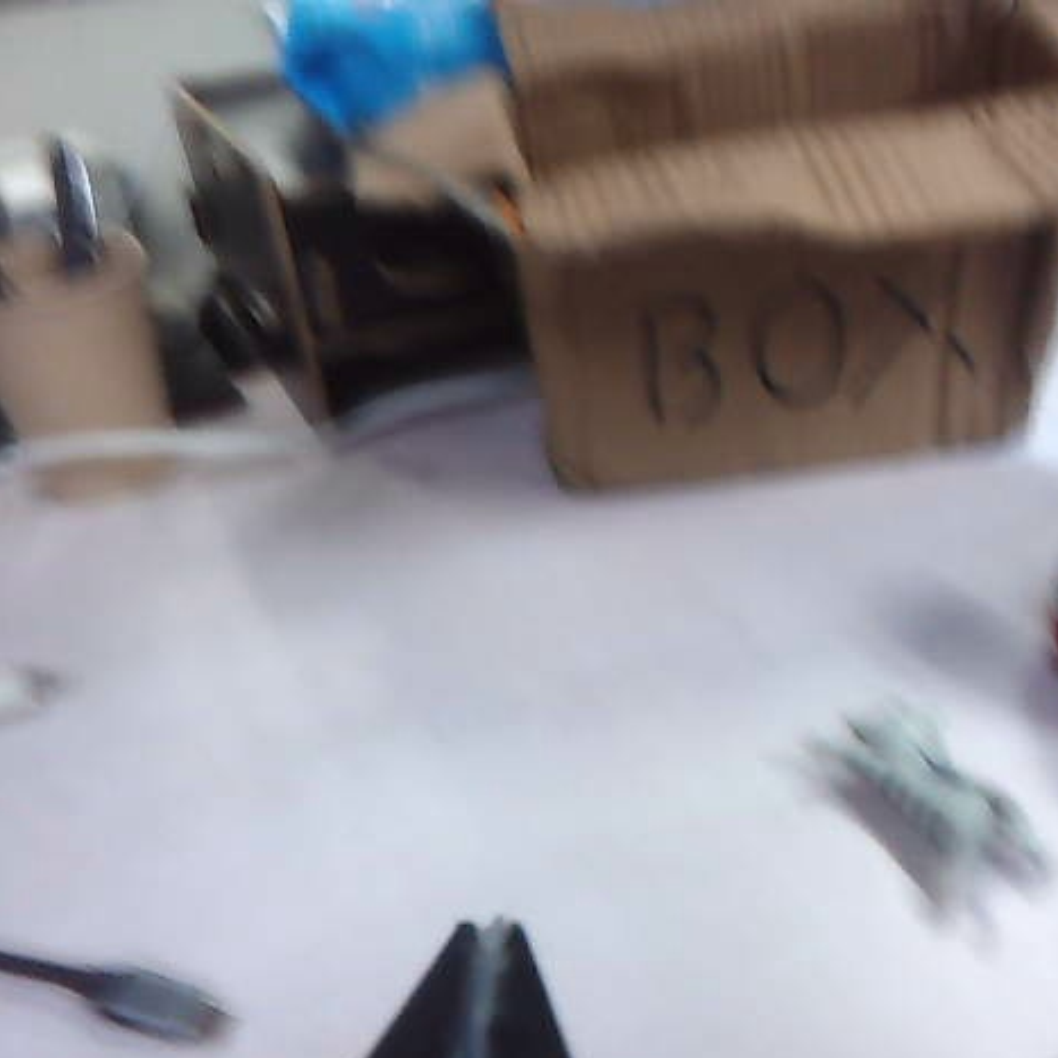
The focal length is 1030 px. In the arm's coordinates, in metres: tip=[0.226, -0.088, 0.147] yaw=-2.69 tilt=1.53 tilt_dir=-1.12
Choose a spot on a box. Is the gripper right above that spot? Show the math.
Box: at (798, 205)
Spot straight below the gripper: below the image
Gap right in the image ≈ 0.063 m
Gap up in the image ≈ 0.226 m
Image right, in the arm's axes = (cos(yaw), sin(yaw)) = (cos(-2.69), sin(-2.69)) = (-0.900, -0.436)
Image up, in the arm's axes = (-sin(yaw), cos(yaw)) = (0.436, -0.900)
Move = gap right × image right + gap up × image up = 0.063 × (-0.900, -0.436) + 0.226 × (0.436, -0.900) = (0.042, -0.231) m
Goal = tip + move = (0.226, -0.088) + (0.042, -0.231) = (0.268, -0.319) m
Length of the move = √(0.042² + (-0.231)²) = 0.235 m
Lined up (within 0.02 m)? 0.235 ≥ 0.02, so no
